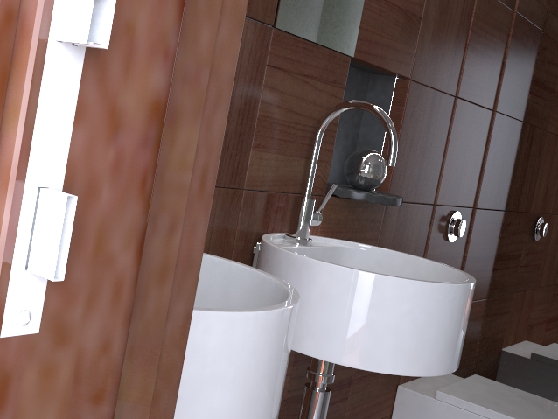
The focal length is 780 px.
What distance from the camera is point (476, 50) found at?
232 centimetres

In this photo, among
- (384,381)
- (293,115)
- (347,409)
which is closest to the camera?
(293,115)

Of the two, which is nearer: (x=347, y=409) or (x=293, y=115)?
(x=293, y=115)

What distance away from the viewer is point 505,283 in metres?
2.81

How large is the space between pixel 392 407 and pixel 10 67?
225 centimetres

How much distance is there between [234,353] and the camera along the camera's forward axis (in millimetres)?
863

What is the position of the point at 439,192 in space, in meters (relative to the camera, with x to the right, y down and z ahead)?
(0.47, -0.05, 2.31)

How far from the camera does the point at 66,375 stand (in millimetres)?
258

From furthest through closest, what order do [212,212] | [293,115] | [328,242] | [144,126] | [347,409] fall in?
[347,409] → [328,242] → [293,115] → [212,212] → [144,126]

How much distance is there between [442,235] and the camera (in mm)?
2394

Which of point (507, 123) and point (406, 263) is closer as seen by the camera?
point (406, 263)

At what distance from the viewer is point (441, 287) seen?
137 cm

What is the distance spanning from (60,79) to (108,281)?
0.07m

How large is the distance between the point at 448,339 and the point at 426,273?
0.28 m

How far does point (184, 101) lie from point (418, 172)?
1.90 m

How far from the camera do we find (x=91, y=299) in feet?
0.86

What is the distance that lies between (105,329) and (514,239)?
2.67 meters

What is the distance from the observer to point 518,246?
2.79 m

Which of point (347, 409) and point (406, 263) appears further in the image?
point (347, 409)

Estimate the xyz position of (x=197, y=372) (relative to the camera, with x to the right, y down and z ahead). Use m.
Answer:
(-0.09, 0.18, 0.84)

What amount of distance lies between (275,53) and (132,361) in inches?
48.7

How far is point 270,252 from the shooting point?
1.44 metres

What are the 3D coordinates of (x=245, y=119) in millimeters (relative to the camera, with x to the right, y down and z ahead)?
(-64, -172, 1471)
